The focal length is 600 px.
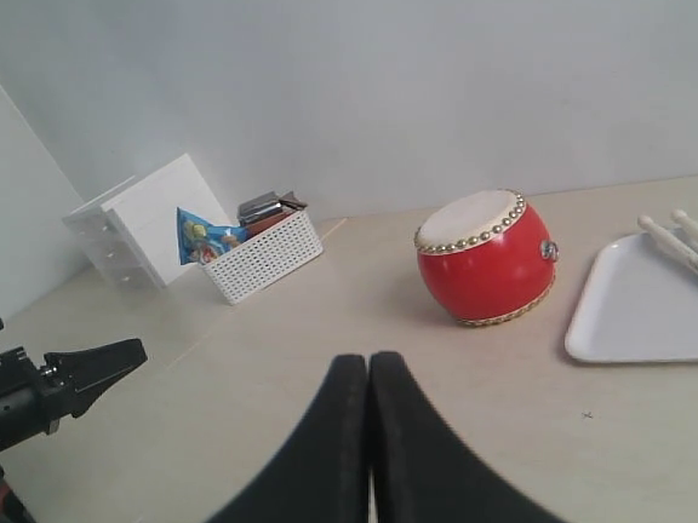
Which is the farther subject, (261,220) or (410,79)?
(261,220)

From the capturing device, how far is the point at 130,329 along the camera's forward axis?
1256 millimetres

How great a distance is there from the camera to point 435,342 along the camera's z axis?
2.140 ft

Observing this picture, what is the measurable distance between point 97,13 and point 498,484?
60.39 inches

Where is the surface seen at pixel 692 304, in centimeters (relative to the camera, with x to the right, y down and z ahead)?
(29.1, 3.6, 51.0)

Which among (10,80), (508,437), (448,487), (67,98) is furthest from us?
(10,80)

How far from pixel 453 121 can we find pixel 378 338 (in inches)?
14.20

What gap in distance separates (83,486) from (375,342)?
0.400 meters

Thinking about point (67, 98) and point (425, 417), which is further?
point (67, 98)

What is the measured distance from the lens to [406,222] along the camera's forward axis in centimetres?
102.7

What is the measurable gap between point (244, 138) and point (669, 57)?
862mm

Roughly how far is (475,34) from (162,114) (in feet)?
3.002

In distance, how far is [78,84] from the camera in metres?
1.647

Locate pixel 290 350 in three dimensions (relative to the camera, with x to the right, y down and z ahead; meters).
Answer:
(-0.079, 0.119, 0.809)

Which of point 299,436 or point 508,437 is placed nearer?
point 299,436

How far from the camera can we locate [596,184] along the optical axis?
788 mm

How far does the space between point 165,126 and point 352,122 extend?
2.109 ft

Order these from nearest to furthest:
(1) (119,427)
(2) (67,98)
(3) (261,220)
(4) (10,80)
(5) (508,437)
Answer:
(5) (508,437) → (1) (119,427) → (3) (261,220) → (2) (67,98) → (4) (10,80)

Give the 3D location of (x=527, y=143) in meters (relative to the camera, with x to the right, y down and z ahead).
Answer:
(0.247, -0.163, 0.817)

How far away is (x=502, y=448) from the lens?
0.477 m

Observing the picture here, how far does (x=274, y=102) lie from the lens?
3.716 ft

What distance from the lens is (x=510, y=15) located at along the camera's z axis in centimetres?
72.0

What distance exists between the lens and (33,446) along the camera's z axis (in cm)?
94.8
